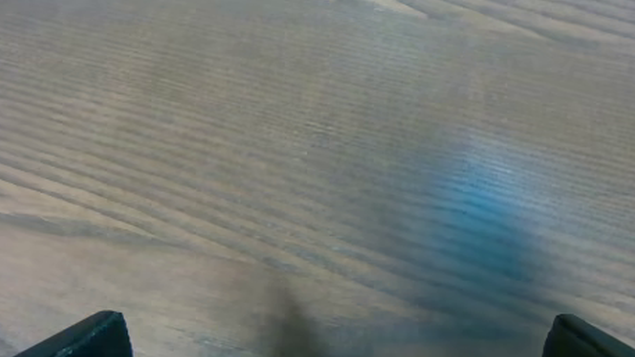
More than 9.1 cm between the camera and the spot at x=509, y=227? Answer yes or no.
yes
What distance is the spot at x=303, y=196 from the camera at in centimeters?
21.6 cm
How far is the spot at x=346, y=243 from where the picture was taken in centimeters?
20.3 cm
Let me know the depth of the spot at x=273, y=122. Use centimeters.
23.9 cm
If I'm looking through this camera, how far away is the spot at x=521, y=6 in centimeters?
28.3 cm
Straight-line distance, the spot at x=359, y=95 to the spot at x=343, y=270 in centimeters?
10.0 cm
